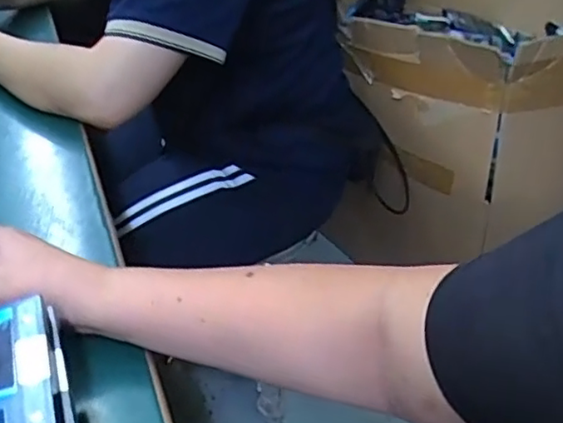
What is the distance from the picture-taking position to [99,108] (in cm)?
66.0

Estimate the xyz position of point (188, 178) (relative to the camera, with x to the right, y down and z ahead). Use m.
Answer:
(-0.137, -0.049, 0.908)

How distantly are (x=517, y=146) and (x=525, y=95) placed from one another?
110 millimetres

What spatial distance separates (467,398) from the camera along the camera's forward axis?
298mm

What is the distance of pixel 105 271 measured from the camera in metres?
0.41

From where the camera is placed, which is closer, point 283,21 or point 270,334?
point 270,334

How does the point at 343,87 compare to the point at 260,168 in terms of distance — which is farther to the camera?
the point at 343,87

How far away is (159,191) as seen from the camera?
2.973 feet

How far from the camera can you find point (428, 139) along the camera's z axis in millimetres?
1070

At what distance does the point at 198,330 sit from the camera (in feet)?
1.27

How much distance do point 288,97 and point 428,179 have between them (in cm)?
38.8

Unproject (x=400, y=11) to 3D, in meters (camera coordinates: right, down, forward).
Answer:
(0.340, -0.575, 1.776)

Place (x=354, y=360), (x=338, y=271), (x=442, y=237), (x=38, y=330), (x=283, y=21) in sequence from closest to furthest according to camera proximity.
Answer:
(x=38, y=330) → (x=354, y=360) → (x=338, y=271) → (x=283, y=21) → (x=442, y=237)

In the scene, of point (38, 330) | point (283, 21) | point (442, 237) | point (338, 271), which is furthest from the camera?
point (442, 237)

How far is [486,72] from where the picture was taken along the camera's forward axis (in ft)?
3.13

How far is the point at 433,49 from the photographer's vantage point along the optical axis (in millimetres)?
978

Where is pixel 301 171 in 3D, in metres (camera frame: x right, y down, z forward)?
(0.029, -0.061, 0.931)

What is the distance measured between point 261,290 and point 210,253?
1.957 ft

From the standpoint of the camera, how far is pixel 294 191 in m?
0.95

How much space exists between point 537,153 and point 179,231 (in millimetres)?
615

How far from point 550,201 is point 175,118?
28.21 inches

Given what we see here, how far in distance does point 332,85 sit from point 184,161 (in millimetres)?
262
